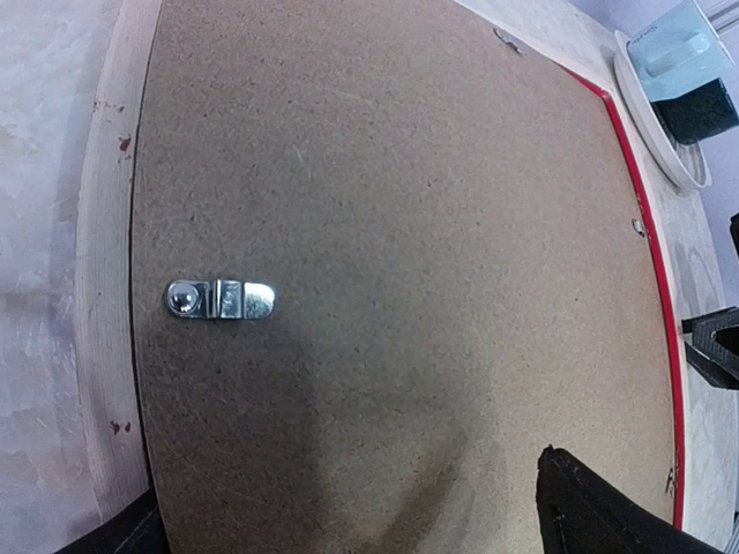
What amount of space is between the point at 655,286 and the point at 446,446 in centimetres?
21.0

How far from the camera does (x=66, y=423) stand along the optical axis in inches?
3.52

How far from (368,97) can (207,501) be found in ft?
0.482

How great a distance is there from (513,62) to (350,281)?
7.10 inches

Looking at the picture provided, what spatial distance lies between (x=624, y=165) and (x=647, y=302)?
4.09 inches

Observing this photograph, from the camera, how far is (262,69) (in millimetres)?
131

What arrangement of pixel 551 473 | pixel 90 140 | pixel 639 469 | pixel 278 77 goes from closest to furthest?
pixel 551 473, pixel 90 140, pixel 278 77, pixel 639 469

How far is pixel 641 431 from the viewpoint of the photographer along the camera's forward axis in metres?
0.193

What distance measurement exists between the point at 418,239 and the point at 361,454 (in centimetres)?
7.4

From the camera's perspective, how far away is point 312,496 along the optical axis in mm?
101

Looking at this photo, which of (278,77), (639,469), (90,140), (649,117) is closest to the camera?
(90,140)

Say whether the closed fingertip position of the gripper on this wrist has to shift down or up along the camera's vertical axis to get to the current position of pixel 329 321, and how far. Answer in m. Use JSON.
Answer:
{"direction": "up", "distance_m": 0.038}

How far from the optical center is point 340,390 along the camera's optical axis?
11.5 cm

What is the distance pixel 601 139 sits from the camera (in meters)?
0.243

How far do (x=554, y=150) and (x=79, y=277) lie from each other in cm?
22.8

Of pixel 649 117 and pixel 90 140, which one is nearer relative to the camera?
pixel 90 140

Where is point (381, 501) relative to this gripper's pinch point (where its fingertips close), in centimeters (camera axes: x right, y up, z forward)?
(0.2, -1.7, 1.7)

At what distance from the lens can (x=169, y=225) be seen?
0.104 m

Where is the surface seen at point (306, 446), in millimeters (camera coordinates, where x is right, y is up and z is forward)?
(-17, -46, 105)

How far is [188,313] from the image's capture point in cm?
9.9

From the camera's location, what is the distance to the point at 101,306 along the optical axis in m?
0.102

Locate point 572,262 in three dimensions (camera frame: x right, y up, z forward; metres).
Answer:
(0.100, 0.007, 0.186)

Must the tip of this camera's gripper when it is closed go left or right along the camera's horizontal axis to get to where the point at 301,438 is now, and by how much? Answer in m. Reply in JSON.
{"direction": "left", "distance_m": 0.020}

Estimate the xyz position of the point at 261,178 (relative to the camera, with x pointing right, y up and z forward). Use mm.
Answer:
(-33, 31, 121)

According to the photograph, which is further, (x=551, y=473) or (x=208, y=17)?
(x=208, y=17)

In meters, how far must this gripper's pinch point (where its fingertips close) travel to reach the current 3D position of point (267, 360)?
0.042

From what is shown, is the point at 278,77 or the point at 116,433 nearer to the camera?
the point at 116,433
